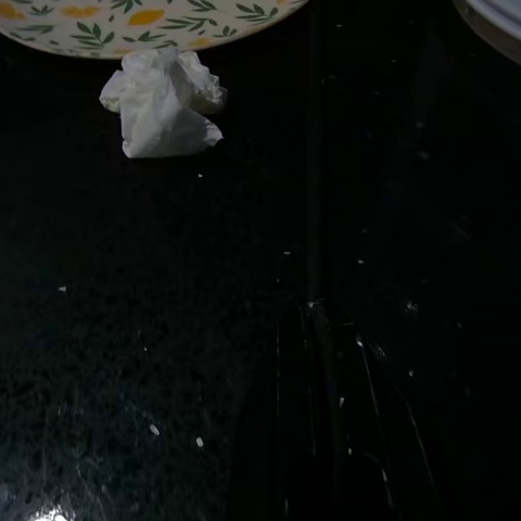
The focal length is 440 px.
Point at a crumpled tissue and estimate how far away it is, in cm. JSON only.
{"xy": [164, 103], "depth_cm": 16.3}
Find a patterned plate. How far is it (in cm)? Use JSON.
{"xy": [124, 17], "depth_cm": 23.5}
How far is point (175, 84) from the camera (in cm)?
16.4
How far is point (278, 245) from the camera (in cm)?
13.9
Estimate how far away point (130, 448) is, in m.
0.113
